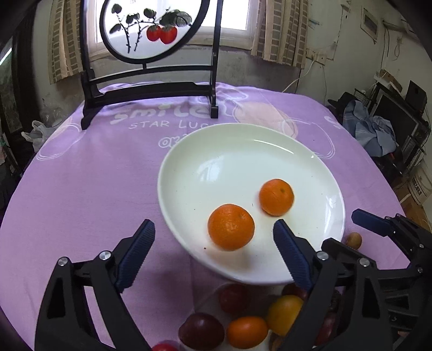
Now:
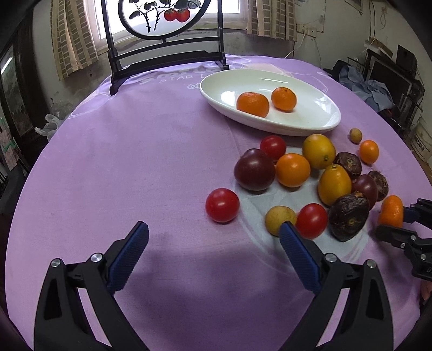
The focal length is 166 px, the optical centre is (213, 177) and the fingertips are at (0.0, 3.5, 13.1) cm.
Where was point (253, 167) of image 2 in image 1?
[198, 340]
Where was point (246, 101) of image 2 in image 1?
[222, 227]
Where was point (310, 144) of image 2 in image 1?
[279, 313]
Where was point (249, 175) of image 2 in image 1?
[193, 343]
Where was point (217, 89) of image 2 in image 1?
[192, 159]
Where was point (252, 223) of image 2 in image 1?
out of view
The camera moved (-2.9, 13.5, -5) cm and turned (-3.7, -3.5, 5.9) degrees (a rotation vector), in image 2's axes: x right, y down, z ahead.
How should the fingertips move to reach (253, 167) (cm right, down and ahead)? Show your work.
Match in image 1: (198, 340)
Lens distortion: too large to triangulate
Depth by eye ~ 13.9 cm
Right of the camera = (x - centre x) * depth / focal length = (253 - 213) * 13.9 / 166 = 3.3 cm
Down from the camera = (y - centre y) * depth / focal length = (167 - 177) * 13.9 / 166 = -0.8 cm
Offset = (right, down, depth) - fingertips = (3.3, -0.8, 13.9) - (0.0, 3.5, 13.1) = (3.3, -4.3, 0.8) cm
If I closed now, would that point be between the fingertips? no
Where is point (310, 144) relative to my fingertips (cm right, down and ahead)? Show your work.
Match in image 1: (279, 313)
Lens distortion: too large to triangulate
Depth by eye ~ 14.6 cm
Right of the camera ~ 9.8 cm
Down from the camera ~ -3.4 cm
Offset = (right, down, depth) - fingertips = (9.8, -3.4, 14.6) - (0.0, 3.5, 13.1) = (9.8, -6.9, 1.5) cm
If I closed now, would that point be between the fingertips? no
